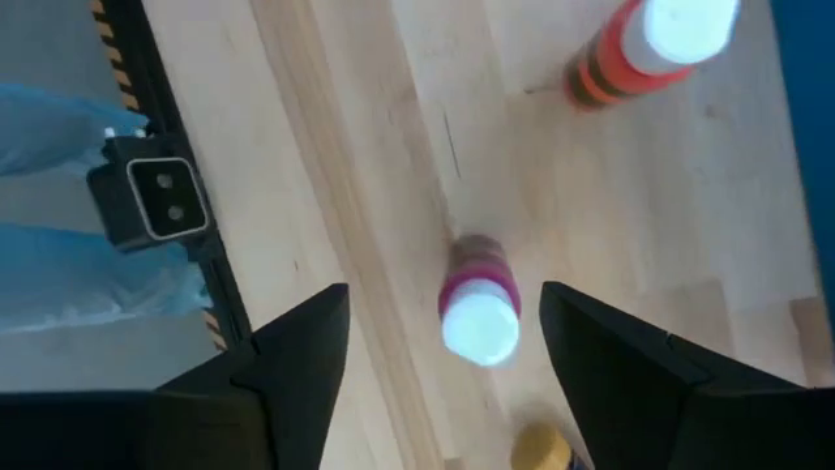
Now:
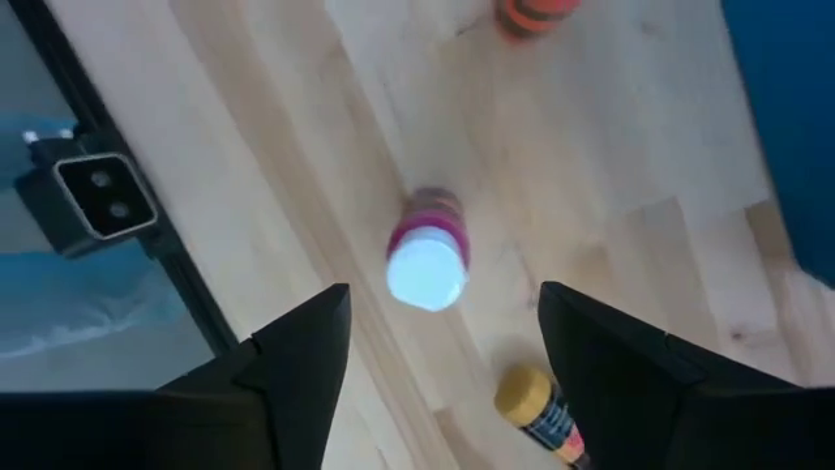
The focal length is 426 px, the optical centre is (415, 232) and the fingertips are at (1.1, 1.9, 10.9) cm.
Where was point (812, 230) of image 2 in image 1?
out of view
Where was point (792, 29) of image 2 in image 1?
out of view
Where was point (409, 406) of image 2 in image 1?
[421, 450]
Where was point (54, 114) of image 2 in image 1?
[129, 113]
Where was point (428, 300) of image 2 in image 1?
[478, 352]
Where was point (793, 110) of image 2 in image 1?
out of view
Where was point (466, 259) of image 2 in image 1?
[518, 314]
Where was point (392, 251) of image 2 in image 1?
[448, 297]
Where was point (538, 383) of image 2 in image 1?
[558, 447]
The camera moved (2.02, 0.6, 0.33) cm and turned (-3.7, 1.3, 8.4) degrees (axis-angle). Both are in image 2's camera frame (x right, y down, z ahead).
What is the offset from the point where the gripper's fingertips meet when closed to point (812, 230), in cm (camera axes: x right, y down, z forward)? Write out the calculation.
In image 1: out of view, so can't triangulate
Depth ≈ 20.4 cm
Right of the camera ≈ 19.3 cm
Down from the camera ≈ -0.1 cm
Offset = (right, down, depth) - fingertips = (19.3, -0.1, 20.4) - (1.1, 1.9, 10.9) = (18.2, -2.0, 9.5) cm
Between the fingers? no
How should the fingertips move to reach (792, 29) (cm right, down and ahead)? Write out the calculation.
In image 1: out of view, so can't triangulate
Depth ≈ 16.7 cm
Right of the camera ≈ 15.0 cm
Down from the camera ≈ -8.0 cm
Offset = (right, down, depth) - fingertips = (15.0, -8.0, 16.7) - (1.1, 1.9, 10.9) = (13.9, -9.9, 5.8) cm
Between the fingers? no
